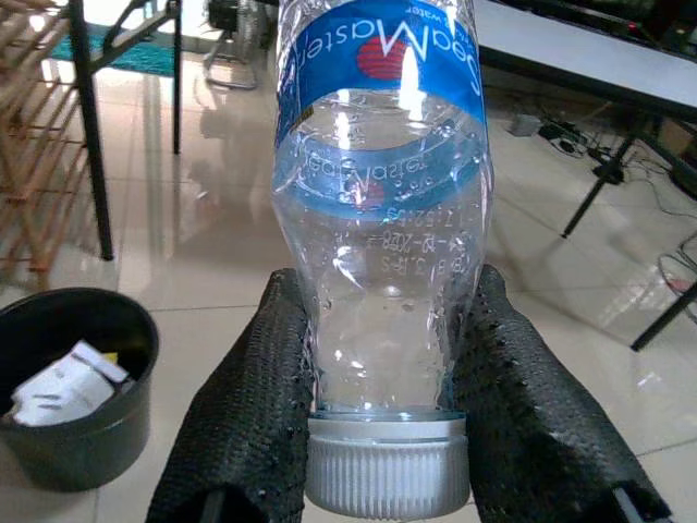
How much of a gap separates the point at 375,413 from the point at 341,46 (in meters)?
0.067

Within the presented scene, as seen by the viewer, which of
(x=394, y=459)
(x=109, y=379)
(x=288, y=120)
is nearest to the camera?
(x=394, y=459)

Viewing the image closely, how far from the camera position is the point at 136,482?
0.722 m

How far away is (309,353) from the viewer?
0.074m

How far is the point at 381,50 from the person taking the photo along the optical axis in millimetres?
82

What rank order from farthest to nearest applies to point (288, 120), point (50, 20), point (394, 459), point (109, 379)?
point (50, 20), point (109, 379), point (288, 120), point (394, 459)

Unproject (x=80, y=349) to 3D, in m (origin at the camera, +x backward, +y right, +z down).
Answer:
(-0.693, -0.426, 0.146)

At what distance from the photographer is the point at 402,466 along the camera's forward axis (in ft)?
0.212

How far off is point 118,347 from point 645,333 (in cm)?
133.0

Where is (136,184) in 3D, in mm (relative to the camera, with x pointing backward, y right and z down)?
(-1290, -625, -212)

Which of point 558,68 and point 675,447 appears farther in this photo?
point 675,447

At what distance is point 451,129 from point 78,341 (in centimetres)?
84.2

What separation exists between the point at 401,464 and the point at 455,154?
0.180ft

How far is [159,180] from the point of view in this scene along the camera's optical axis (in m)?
1.329

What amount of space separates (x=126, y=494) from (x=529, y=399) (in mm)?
836

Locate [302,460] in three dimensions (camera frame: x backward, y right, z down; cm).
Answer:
(-6.3, -0.7, 2.9)

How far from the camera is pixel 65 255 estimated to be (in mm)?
1026

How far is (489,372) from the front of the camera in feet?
0.222

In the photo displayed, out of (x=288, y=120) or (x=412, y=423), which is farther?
(x=288, y=120)

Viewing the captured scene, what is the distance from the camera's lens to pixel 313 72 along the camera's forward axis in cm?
8.6

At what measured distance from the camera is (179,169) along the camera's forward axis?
1.394m

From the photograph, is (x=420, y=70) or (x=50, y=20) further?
(x=50, y=20)

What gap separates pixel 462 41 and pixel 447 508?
0.085 m
